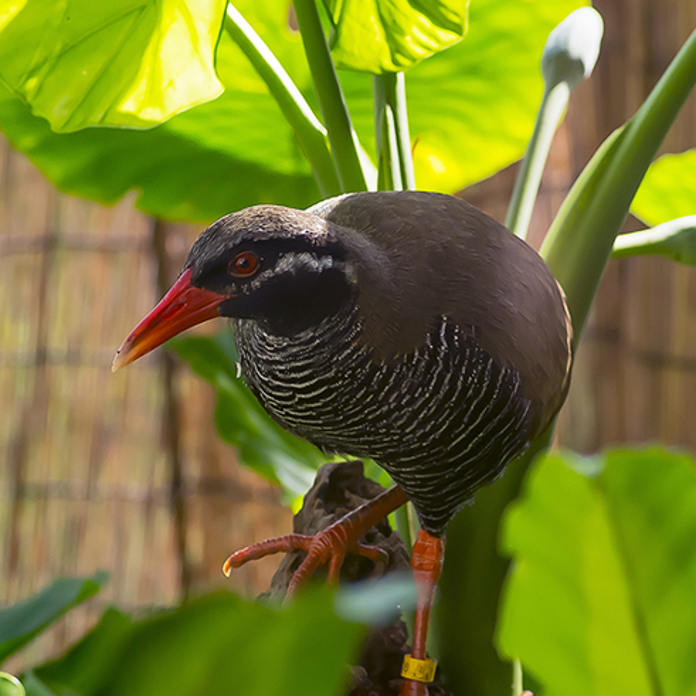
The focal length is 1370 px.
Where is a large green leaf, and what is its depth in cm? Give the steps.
Position in the image: (250, 418)
Opposite edges: (187, 336), (305, 491)
Size in pixels = √((305 − 187)² + (491 − 336)²) = 195 px
Actual size ≈ 9.1 cm
Distance = focal length × actual size / size in pixels = 1370 × 9.1 / 195 = 63.9 cm
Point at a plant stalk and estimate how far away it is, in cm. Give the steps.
Position in the image: (288, 101)
Opposite edges: (228, 3), (339, 192)
Size in pixels = √((339 − 228)² + (192 − 3)²) = 219 px
Actual size ≈ 7.8 cm
Distance = focal length × actual size / size in pixels = 1370 × 7.8 / 219 = 48.8 cm
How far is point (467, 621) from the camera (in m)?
0.467
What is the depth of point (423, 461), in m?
0.411
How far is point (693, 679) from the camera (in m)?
0.254
